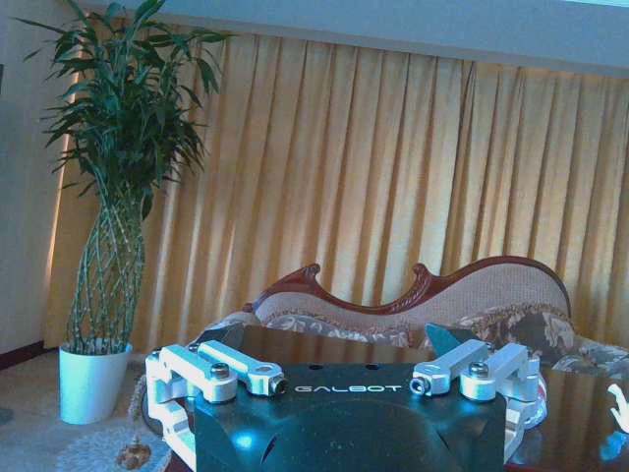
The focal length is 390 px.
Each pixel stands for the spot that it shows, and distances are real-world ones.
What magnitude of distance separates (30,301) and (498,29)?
326.4 cm

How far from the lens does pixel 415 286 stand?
6.740 ft

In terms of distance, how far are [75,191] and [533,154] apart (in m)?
3.111

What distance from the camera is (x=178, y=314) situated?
2.625 m

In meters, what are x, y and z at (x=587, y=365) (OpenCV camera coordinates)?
(1.037, 0.475, 1.469)

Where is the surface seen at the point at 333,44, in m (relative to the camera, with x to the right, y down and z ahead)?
(0.118, -1.328, 2.607)

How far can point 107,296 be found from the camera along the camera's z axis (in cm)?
202.8

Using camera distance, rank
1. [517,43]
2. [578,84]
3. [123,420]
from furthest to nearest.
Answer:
[578,84], [517,43], [123,420]

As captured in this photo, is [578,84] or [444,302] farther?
[578,84]

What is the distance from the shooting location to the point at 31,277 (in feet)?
8.143

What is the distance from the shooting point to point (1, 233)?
2214mm

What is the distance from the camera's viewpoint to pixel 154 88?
209.9 centimetres

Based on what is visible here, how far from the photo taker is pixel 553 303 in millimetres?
1954

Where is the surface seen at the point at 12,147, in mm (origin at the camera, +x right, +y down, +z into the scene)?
(-1752, -542, 2213)

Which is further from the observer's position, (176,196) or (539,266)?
(176,196)

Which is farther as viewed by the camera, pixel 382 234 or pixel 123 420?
pixel 382 234

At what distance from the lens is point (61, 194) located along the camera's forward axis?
262.0 cm

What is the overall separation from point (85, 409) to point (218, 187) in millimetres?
1480

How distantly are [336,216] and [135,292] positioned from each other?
1.308m

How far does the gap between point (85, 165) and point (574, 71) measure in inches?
119.26

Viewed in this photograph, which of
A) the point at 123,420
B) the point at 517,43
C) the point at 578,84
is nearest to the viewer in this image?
the point at 123,420

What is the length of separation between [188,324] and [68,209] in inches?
44.78

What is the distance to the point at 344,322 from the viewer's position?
1.902 meters
